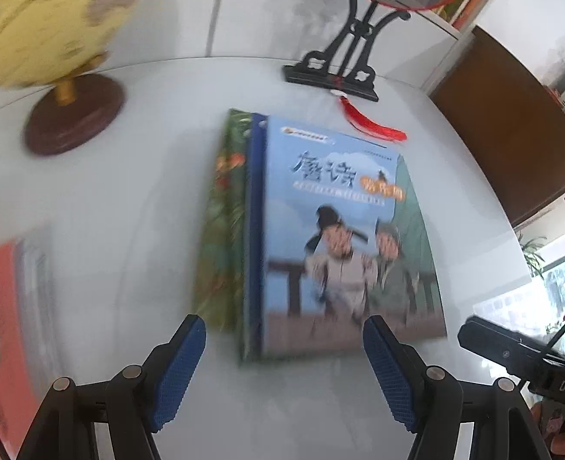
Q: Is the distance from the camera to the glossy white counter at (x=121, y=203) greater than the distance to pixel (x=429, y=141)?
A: no
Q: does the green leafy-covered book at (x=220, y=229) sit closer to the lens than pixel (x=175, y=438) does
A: no
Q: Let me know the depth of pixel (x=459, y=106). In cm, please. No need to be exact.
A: 46 centimeters
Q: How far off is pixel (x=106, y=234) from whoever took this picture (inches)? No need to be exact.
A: 7 inches
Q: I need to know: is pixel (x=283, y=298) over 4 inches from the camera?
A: yes
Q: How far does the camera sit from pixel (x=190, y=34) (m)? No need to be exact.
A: 0.28 meters
